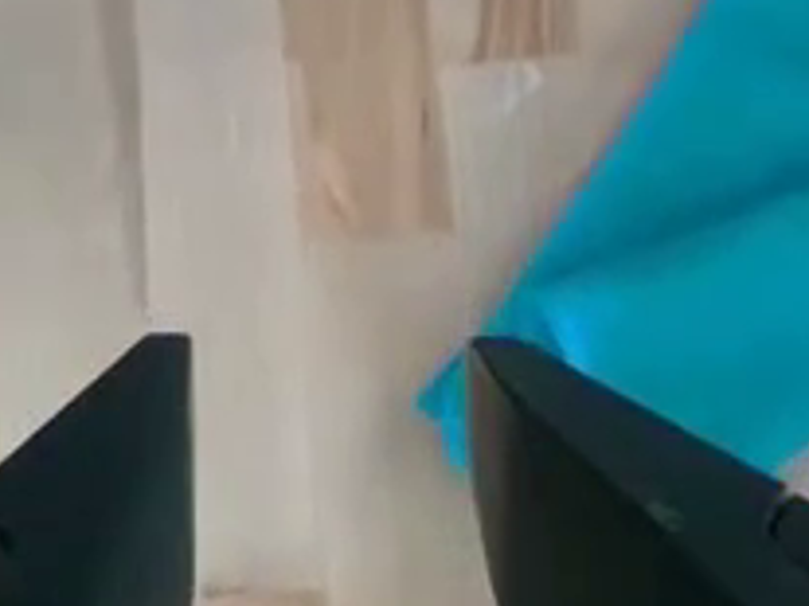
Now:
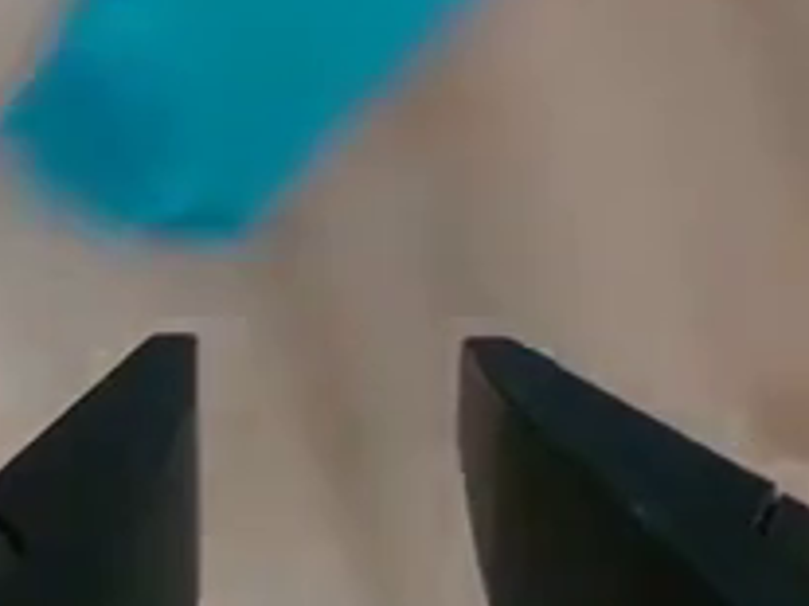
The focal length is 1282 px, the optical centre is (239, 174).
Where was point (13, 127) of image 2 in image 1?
[444, 397]
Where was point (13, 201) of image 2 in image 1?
[430, 471]
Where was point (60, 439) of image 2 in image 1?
on the gripper
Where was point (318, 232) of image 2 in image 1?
hidden
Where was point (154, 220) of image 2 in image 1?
hidden
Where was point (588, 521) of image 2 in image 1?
on the gripper
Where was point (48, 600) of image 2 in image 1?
on the gripper
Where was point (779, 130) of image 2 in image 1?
out of view
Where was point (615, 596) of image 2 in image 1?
on the gripper
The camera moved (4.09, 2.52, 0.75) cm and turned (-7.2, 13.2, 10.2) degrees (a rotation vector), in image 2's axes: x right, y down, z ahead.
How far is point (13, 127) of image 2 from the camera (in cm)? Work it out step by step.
In image 1: (444, 397)
Lens distortion: small
Without the rotation = (444, 397) rotated by (7.2, -13.2, -10.2) degrees = (168, 219)
Disparity in x = 168 - 13 = 155 px
Pixels from centre = 168 - 239 = -71 px
Depth = (focal length * move right - pixels from centre * move ahead) / disparity = (1282 * 4.09 - (-71) * 0.75) / 155 = (5243.38 - (-53.25)) / 155 = 5296.63 / 155 = 34.2 cm
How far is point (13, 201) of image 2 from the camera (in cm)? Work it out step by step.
In image 1: (430, 471)
Lens distortion: small
Without the rotation = (430, 471) rotated by (7.2, -13.2, -10.2) degrees = (167, 292)
Disparity in x = 167 - 13 = 154 px
Pixels from centre = 167 - 239 = -72 px
Depth = (focal length * move right - pixels from centre * move ahead) / disparity = (1282 * 4.09 - (-72) * 0.75) / 154 = (5243.38 - (-54)) / 154 = 5297.38 / 154 = 34.4 cm
